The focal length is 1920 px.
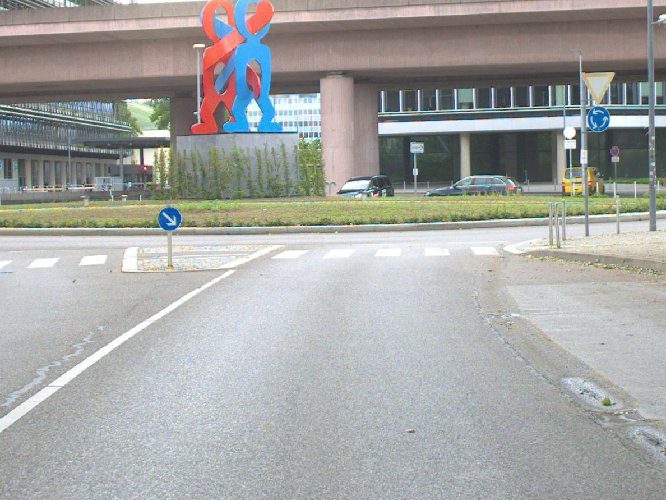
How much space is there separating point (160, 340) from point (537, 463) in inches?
330

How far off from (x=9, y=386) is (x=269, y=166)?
53.8 m

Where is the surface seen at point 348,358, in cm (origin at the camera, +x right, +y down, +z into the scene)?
(14, 94, 1684)

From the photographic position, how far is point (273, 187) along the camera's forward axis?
68136 millimetres

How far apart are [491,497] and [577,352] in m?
8.18

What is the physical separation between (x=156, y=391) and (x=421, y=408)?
2162 millimetres

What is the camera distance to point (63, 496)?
30.9 feet

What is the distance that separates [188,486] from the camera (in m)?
9.81

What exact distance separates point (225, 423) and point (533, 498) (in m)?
3.31

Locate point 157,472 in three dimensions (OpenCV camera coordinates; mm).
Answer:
(-923, 1166, 10171)

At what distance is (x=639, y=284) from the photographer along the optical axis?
26.9 metres

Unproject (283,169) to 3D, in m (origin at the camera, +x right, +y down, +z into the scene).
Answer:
(-1.75, -2.85, 68.48)

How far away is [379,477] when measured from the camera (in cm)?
1010

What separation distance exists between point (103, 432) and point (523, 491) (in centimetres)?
324

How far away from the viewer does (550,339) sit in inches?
748

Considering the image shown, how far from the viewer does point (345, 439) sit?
11519 millimetres

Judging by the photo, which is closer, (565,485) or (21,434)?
(565,485)

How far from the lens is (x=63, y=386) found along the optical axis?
14513mm

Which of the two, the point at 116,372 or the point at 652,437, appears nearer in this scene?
the point at 652,437

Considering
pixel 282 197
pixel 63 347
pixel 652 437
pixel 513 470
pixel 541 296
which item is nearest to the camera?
pixel 513 470

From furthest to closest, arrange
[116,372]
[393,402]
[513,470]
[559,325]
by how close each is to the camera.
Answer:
[559,325]
[116,372]
[393,402]
[513,470]

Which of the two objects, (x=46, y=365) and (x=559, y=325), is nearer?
(x=46, y=365)

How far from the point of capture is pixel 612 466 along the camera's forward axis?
10.6 meters
